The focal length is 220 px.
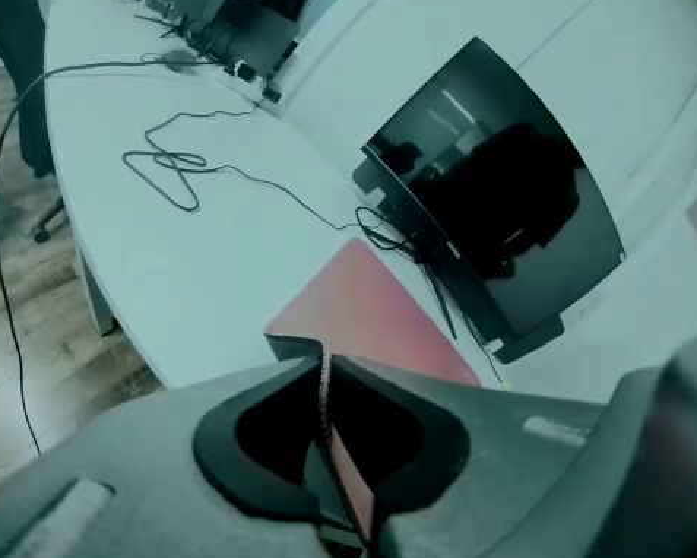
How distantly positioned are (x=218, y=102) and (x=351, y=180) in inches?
16.40

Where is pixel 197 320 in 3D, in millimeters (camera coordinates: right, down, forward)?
(-107, 33, 139)

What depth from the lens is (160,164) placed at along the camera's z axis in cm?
16.5

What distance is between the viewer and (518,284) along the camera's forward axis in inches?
18.31

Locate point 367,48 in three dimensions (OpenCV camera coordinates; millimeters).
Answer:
(78, -706, 470)

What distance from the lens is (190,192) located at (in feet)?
0.603

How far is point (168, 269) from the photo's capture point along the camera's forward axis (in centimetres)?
13.7

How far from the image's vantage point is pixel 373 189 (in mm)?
569

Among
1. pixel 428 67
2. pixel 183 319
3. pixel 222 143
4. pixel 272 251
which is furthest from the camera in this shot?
pixel 428 67

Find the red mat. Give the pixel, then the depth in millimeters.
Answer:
(376,316), 309 millimeters

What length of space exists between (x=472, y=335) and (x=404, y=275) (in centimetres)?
33.3

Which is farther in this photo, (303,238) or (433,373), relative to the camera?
(433,373)

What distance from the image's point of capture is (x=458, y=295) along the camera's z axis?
0.635m

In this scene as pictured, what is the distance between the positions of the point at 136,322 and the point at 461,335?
0.625 m

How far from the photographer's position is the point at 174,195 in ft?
0.549

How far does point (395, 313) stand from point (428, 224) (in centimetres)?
24.3

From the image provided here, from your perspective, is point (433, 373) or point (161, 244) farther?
point (433, 373)

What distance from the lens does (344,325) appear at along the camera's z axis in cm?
25.1
